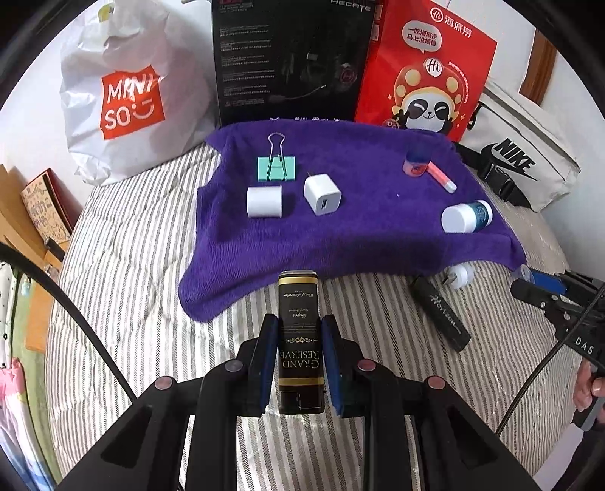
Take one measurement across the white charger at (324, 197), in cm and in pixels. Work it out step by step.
Physical size: about 4.1 cm
Edge pixels: (311, 176), (333, 212)
Apparent size = sqrt((333 - 311)^2 + (212 - 176)^2) = 42 px
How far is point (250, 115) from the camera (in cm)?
28.5
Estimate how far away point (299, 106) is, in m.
0.285
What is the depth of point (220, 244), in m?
0.161
